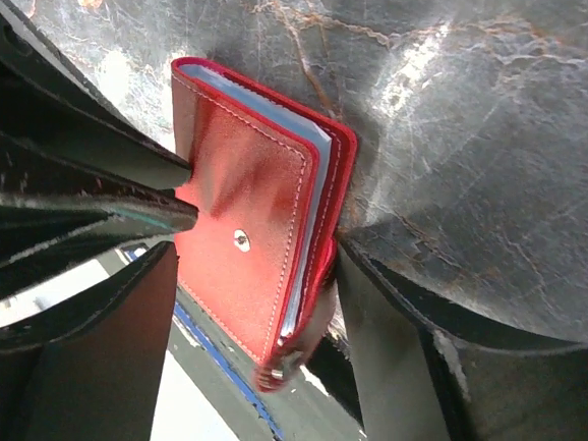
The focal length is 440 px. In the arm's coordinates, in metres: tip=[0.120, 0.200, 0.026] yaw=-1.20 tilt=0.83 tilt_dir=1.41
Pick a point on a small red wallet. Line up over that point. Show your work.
Small red wallet: at (271, 153)
Going straight down, the gripper lands at: (266, 243)
Offset right in the picture ~ 0.000 m
Offset up in the picture ~ 0.033 m
Picture right, in the arm's axes = (cos(yaw), sin(yaw)) = (cos(-1.20), sin(-1.20)) = (0.362, -0.932)
Picture up, in the arm's axes = (-sin(yaw), cos(yaw)) = (0.932, 0.362)
Move = offset right * picture right + offset up * picture up = 0.000 * (0.362, -0.932) + 0.033 * (0.932, 0.362) = (0.031, 0.012) m
Goal = tip + move = (0.120, 0.200) + (0.031, 0.012) = (0.151, 0.212) m
Length of the move = sqrt(0.031**2 + 0.012**2) = 0.033 m
Lined up already (within 0.02 m)? 0.033 >= 0.02, so no
